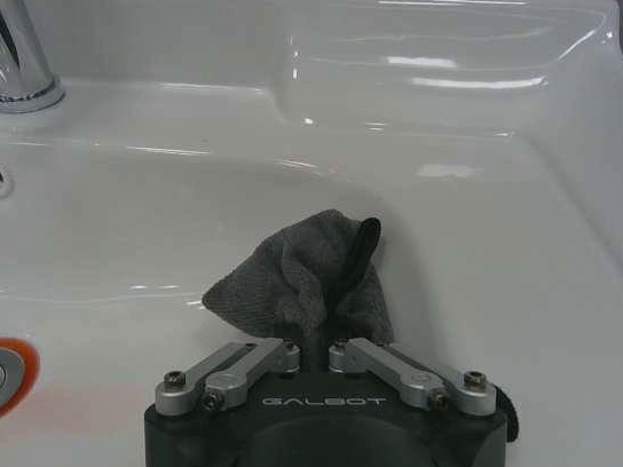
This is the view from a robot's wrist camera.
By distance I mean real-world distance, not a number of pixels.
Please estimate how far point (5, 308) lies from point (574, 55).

About 44 cm.

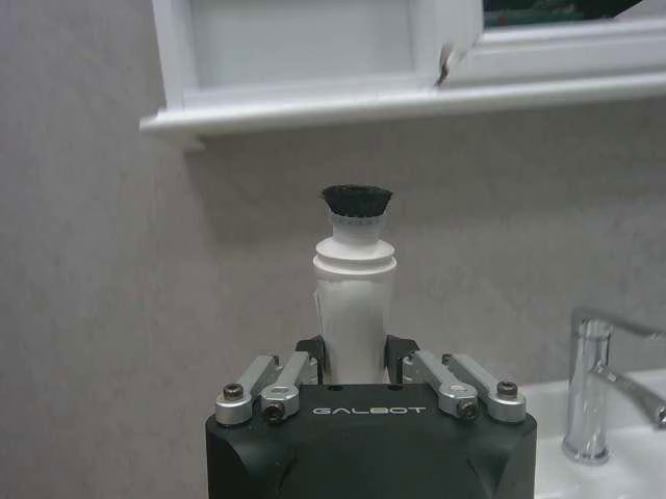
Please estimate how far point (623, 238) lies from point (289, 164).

About 46 cm.

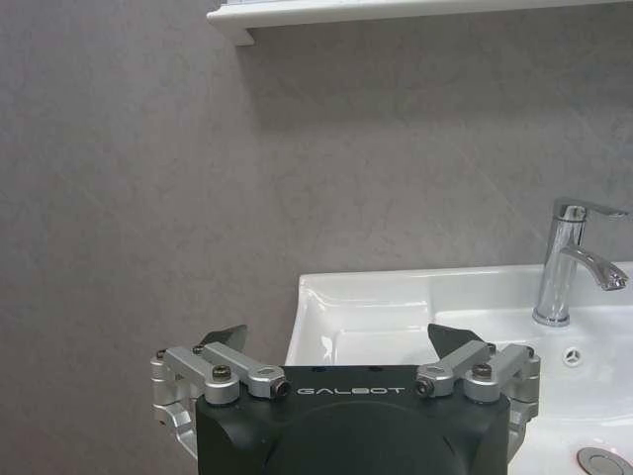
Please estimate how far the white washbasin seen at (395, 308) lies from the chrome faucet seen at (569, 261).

About 26 cm.

